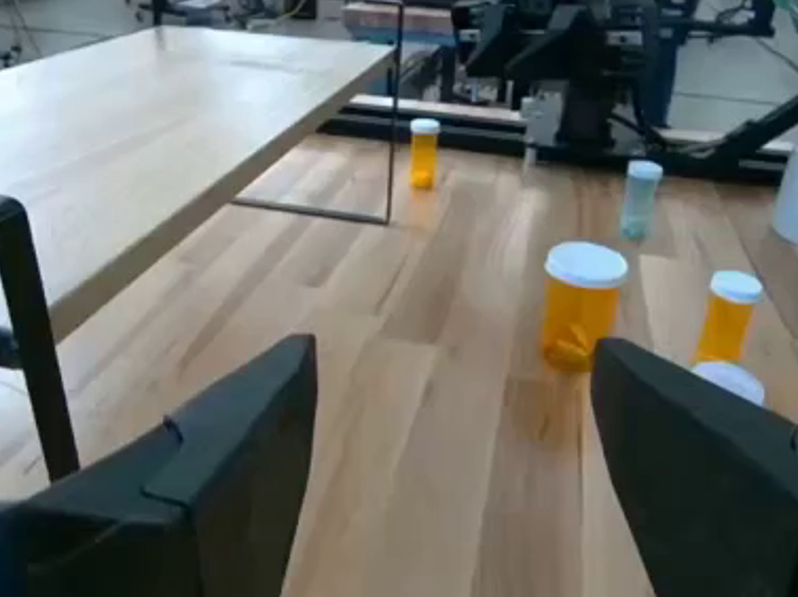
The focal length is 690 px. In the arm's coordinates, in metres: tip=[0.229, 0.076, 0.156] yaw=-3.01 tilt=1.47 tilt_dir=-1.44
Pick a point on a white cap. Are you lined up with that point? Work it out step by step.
White cap: pixel (585, 265)
Spot straight below the gripper: below the picture
Error right in the picture ≈ 0.096 m
Error up in the picture ≈ 0.257 m
Picture right, in the arm's axes = (cos(yaw), sin(yaw)) = (cos(-3.01), sin(-3.01)) = (-0.991, -0.131)
Picture up, in the arm's axes = (-sin(yaw), cos(yaw)) = (0.131, -0.991)
Move = error right × picture right + error up × picture up = 0.096 × (-0.991, -0.131) + 0.257 × (0.131, -0.991) = (-0.061, -0.267) m
New position = tip + move = (0.229, 0.076) + (-0.061, -0.267) = (0.168, -0.191) m
Distance to move = √((-0.061)² + (-0.267)²) = 0.274 m
Lined up (within 0.02 m)? 0.274 ≥ 0.02, so no
